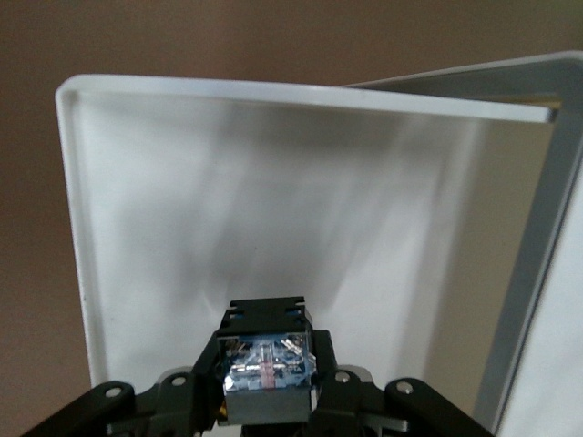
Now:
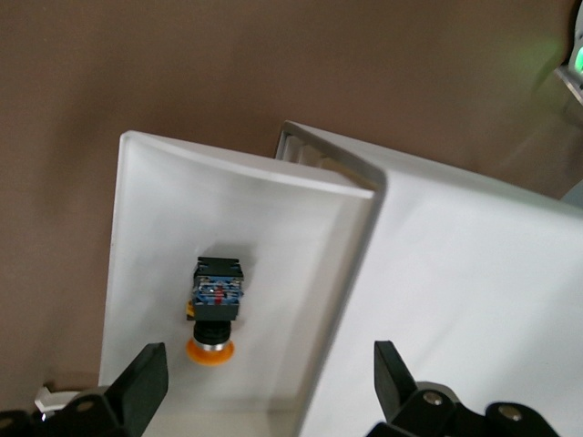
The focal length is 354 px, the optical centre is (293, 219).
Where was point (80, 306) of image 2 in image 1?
[88, 378]
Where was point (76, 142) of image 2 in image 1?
[42, 170]
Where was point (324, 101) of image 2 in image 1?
[347, 63]
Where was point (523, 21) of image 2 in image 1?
out of view
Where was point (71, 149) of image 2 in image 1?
[38, 180]
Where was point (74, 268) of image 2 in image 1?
[71, 331]
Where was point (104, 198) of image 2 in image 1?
hidden
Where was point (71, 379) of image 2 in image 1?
out of view
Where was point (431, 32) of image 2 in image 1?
out of view
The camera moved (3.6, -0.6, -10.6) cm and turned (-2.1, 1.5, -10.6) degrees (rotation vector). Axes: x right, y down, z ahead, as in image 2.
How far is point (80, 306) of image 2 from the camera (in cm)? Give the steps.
Match in image 1: (88, 378)
Lens distortion: small
With the camera's turn undone = (88, 378) rotated by (2.1, -1.5, 10.6) degrees = (54, 324)
Parallax in x = 54 - 80 = -26 px
Pixels from centre = 54 - 293 = -239 px
Depth = (focal length * move right - pixels from centre * move ahead) / parallax = (354 * 3.6 - (-239) * (-10.6)) / (-26) = (1274.4 - 2533.4) / (-26) = -1259 / (-26) = 48.4 cm
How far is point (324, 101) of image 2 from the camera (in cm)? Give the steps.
Match in image 1: (347, 63)
Lens distortion: small
With the camera's turn undone = (347, 63) rotated by (2.1, -1.5, 10.6) degrees = (368, 60)
Parallax in x = 368 - 324 = 44 px
Pixels from centre = 368 - 293 = 75 px
Depth = (focal length * move right - pixels from centre * move ahead) / parallax = (354 * 3.6 - 75 * (-10.6)) / 44 = (1274.4 - (-795)) / 44 = 2069.4 / 44 = 47.0 cm
